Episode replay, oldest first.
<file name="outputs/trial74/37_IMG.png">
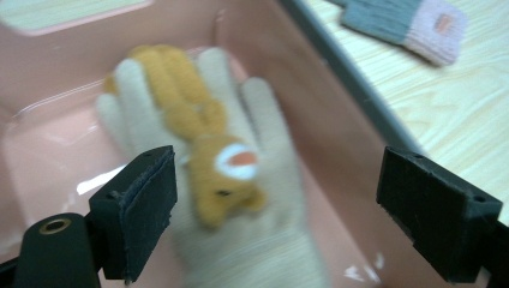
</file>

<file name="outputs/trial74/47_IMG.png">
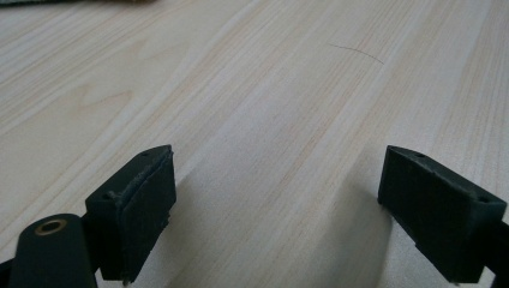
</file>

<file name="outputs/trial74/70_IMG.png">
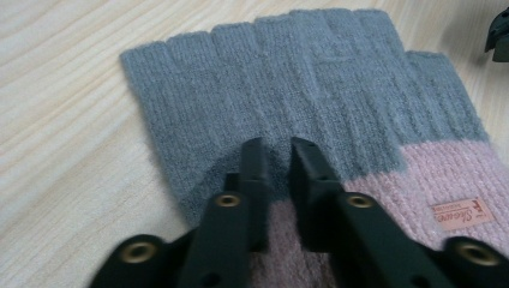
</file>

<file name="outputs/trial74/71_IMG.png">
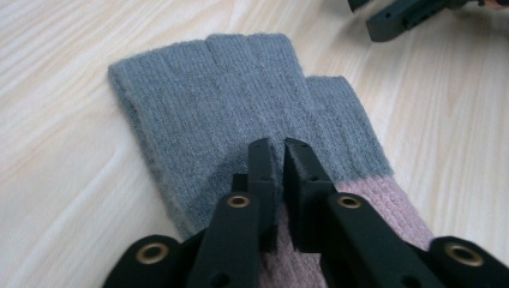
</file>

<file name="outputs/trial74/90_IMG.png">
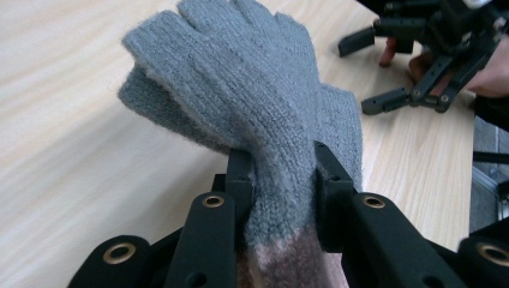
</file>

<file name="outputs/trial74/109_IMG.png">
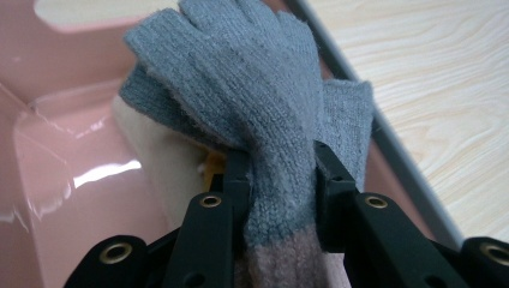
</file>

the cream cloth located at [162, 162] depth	0.184 m.
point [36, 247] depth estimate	0.150 m.
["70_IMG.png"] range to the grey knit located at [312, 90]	0.129 m.
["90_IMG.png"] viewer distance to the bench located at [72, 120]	0.178 m.
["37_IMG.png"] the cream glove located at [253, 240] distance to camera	0.143 m.
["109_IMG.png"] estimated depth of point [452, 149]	0.261 m.
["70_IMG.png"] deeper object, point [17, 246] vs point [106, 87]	Point [106, 87].
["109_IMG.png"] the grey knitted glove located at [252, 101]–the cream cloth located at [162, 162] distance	0.115 m.
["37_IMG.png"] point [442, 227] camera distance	0.068 m.
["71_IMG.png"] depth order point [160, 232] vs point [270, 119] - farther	Point [270, 119].
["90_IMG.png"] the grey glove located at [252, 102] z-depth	0.090 m.
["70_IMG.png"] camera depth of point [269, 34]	0.155 m.
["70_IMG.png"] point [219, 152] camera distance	0.103 m.
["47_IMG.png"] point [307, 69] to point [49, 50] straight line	0.140 m.
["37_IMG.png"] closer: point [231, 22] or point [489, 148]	Point [231, 22].
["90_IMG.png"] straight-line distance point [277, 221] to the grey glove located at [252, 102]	0.040 m.
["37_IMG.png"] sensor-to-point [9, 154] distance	0.168 m.
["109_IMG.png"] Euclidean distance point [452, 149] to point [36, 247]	0.348 m.
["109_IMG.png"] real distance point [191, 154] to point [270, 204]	0.118 m.
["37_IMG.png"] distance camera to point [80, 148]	0.177 m.
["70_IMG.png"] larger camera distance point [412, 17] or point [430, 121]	Point [412, 17].
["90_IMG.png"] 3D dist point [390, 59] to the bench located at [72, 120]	0.332 m.
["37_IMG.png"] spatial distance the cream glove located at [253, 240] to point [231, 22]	0.156 m.
